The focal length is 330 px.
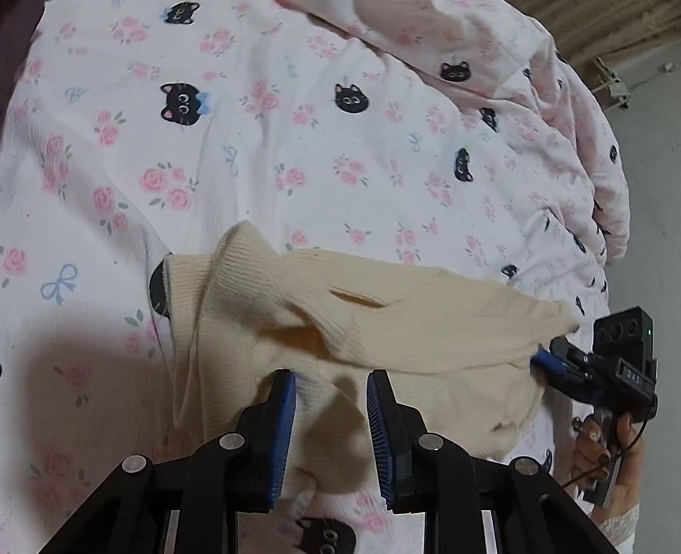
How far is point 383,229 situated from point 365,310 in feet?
0.202

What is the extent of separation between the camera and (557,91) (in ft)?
1.099

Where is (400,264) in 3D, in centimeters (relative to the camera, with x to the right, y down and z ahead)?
(3.7, -0.8, 19.9)

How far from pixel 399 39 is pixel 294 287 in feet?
0.848

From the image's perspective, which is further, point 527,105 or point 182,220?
point 527,105

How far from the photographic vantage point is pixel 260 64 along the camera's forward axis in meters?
0.187

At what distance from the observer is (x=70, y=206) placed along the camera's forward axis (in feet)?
0.345

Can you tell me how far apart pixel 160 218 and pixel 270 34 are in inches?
6.77

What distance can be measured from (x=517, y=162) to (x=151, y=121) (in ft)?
1.175

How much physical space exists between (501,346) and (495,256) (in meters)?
0.091

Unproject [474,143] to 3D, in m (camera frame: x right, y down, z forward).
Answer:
(0.136, -0.136, 0.290)

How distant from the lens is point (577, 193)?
0.373 metres

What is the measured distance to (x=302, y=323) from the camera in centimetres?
12.4

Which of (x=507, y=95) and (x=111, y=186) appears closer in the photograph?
(x=111, y=186)

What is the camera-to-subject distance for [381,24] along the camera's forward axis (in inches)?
8.75

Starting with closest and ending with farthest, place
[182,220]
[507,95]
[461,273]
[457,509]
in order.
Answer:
1. [457,509]
2. [182,220]
3. [461,273]
4. [507,95]

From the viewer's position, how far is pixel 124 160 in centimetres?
12.7

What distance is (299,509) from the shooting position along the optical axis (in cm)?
10.9

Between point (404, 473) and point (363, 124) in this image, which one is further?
point (363, 124)

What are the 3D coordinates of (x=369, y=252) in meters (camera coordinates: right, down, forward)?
(0.017, -0.014, 0.192)

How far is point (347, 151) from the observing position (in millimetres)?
215

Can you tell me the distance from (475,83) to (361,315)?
0.921ft

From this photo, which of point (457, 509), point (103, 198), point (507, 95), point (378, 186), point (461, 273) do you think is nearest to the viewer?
point (457, 509)
